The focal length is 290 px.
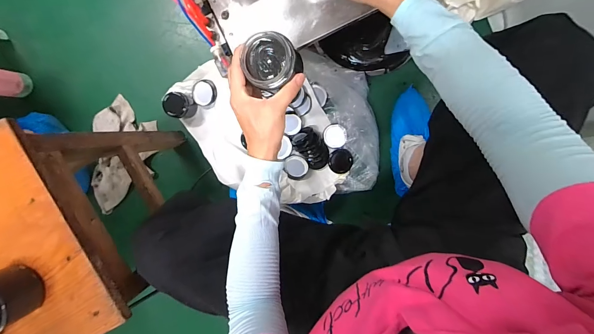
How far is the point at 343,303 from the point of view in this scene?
0.31 metres

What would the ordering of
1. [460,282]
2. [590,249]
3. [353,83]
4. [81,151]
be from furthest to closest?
[353,83]
[81,151]
[460,282]
[590,249]

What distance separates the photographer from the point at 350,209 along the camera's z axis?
77.9 cm

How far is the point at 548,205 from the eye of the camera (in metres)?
0.23

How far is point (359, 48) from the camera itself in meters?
0.71

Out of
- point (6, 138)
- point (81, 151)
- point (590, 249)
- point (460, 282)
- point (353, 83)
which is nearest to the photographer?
point (590, 249)

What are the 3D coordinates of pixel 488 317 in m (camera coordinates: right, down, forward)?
(0.138, 0.109, 0.212)

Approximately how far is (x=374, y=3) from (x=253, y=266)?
1.135 ft

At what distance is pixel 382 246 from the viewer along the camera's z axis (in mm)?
435

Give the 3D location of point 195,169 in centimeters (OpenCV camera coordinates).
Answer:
(-27.8, 0.7, 80.1)

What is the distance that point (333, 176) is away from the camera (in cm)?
76.6

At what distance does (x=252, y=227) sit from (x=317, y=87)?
487mm

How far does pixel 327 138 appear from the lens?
123.1cm

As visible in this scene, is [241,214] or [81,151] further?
[81,151]

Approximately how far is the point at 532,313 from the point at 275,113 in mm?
287

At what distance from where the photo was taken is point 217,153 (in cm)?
75.7

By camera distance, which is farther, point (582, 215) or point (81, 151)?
point (81, 151)

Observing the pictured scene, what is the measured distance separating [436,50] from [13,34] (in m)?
1.13

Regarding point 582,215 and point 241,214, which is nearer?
point 582,215

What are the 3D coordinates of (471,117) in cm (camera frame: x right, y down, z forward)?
(18.6, -5.3, 31.3)

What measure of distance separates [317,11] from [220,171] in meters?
0.43

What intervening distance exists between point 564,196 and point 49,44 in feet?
3.76

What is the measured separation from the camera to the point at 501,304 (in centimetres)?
21.4
